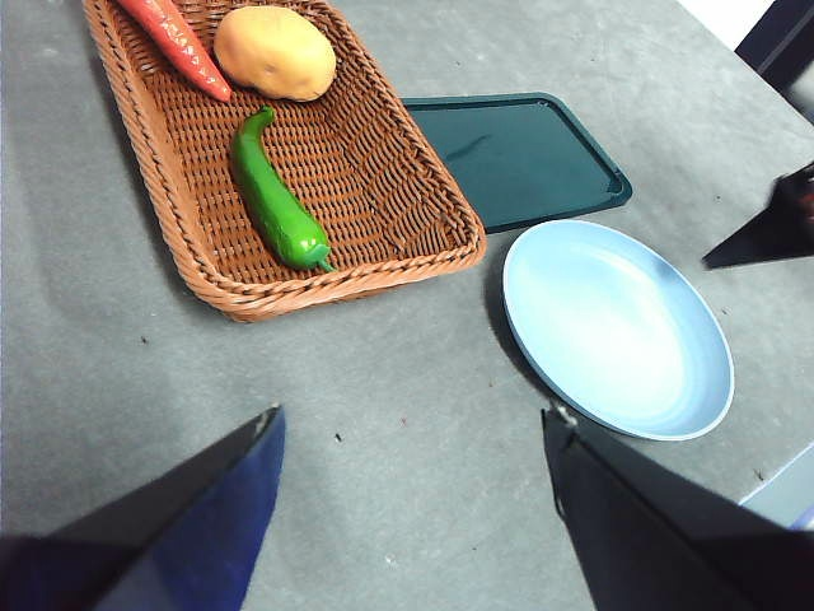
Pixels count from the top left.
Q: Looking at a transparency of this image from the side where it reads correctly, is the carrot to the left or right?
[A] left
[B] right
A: A
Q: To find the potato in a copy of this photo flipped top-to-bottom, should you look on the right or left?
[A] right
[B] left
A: B
